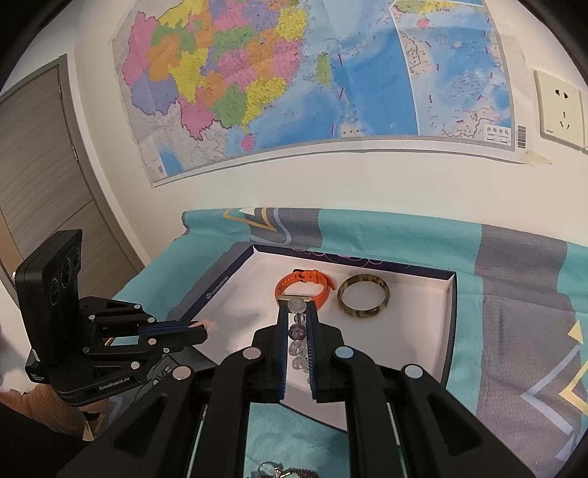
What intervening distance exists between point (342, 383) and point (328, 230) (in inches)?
12.15

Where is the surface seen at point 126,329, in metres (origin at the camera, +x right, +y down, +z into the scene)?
(-0.152, 0.068, 0.154)

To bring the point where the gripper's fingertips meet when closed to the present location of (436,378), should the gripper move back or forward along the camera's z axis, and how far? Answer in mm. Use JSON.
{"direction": "forward", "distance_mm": 21}

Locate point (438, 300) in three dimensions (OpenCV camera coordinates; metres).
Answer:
(0.164, 0.052, 0.217)

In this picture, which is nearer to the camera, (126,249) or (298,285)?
(298,285)

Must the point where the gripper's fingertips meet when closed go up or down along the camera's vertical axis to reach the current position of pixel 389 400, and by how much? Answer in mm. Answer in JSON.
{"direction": "down", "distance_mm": 17}

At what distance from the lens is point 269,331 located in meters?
0.095

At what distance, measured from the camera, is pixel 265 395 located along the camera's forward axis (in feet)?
0.213

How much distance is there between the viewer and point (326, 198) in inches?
13.90

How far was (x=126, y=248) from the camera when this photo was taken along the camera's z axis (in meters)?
1.166

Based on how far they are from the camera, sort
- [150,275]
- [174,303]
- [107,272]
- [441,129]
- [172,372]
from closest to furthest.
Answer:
[172,372], [441,129], [174,303], [150,275], [107,272]

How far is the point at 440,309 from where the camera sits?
0.207 metres

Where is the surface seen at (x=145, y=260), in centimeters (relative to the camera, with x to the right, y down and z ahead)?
(-101.8, 3.8, 128.6)

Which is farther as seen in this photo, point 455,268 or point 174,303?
point 174,303

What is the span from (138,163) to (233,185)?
0.502 meters

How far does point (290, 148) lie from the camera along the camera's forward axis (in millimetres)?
327

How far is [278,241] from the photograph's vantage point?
438mm

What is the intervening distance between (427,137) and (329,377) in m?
0.281

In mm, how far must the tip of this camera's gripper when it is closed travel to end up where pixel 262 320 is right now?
152

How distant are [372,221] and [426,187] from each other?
3.79 inches

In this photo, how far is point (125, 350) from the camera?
0.121 m

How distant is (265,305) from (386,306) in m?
0.151

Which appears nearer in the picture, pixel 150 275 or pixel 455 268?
pixel 455 268

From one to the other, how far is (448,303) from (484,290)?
0.181ft

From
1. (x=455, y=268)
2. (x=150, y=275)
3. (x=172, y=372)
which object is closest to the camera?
(x=172, y=372)

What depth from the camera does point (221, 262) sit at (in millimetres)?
397

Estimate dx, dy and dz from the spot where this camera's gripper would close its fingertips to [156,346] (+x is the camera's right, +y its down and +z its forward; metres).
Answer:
(-0.109, 0.035, 0.011)
